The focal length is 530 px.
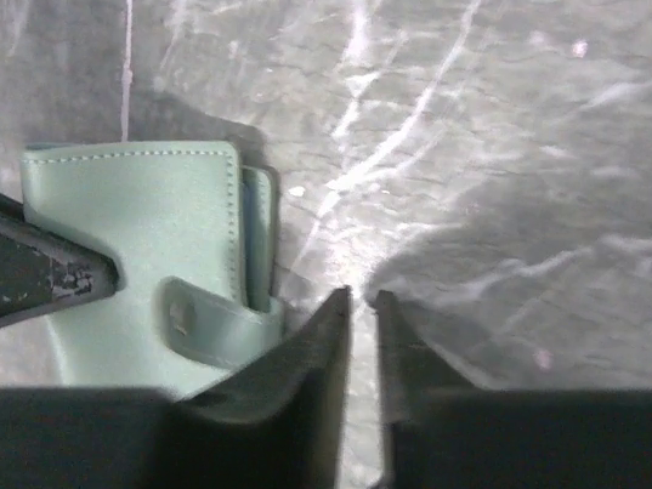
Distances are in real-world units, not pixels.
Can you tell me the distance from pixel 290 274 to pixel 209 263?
0.027m

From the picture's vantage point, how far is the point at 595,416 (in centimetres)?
3.1

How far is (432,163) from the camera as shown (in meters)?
0.134

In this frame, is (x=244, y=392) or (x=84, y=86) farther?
(x=84, y=86)

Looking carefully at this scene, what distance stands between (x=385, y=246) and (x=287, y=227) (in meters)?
0.035

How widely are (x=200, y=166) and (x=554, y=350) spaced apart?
0.115m

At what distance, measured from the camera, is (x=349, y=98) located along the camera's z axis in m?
0.144

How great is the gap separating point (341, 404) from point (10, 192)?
0.668 feet

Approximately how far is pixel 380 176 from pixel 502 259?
0.130ft

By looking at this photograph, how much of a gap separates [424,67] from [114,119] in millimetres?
125

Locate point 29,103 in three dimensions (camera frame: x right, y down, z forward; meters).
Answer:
(-0.122, -0.058, 0.230)

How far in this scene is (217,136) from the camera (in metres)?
0.174

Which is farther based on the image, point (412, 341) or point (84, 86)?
point (84, 86)

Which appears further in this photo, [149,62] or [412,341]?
[149,62]

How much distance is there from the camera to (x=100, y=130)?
20.8 cm

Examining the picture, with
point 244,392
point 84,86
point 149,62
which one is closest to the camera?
point 244,392

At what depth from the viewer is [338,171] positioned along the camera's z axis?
151 millimetres

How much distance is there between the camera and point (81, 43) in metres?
0.202

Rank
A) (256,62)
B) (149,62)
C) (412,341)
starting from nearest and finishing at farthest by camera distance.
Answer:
(412,341) → (256,62) → (149,62)

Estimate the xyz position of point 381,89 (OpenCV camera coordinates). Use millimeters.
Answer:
(15, -41, 137)

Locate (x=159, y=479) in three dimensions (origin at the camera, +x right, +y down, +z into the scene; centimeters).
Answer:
(-1.1, 1.6, 3.8)

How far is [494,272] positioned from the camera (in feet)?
0.431

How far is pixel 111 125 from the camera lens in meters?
0.204
